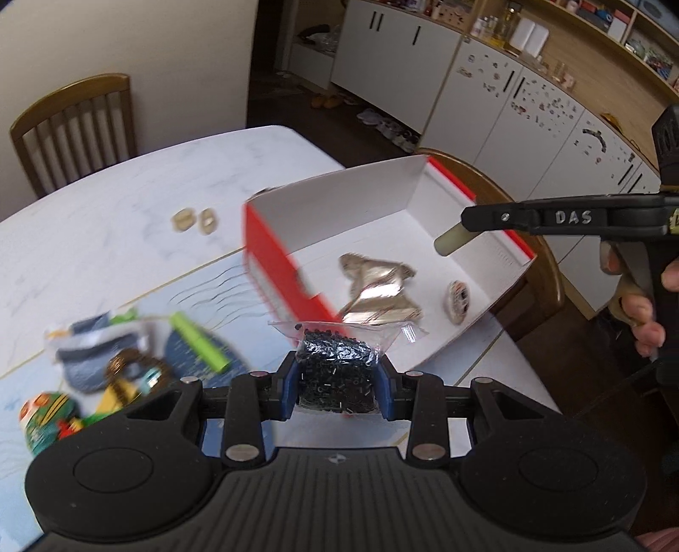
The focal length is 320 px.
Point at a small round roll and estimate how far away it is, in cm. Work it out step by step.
Pixel: (458, 299)
Edges: (451, 322), (462, 282)
Size in the image = sqrt((462 - 451)^2 + (322 - 282)^2) = 41 px
Actual size ≈ 5.2 cm
Depth = focal length * actual size / size in the image = 320 * 5.2 / 41 = 40.6 cm
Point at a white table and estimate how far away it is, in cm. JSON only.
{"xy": [127, 212], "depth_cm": 38.5}
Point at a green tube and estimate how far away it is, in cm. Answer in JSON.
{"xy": [199, 342], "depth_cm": 29.4}
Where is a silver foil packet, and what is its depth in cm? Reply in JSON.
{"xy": [377, 289], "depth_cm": 35.0}
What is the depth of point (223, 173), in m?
0.47
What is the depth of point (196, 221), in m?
0.40
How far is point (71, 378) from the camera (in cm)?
22.1
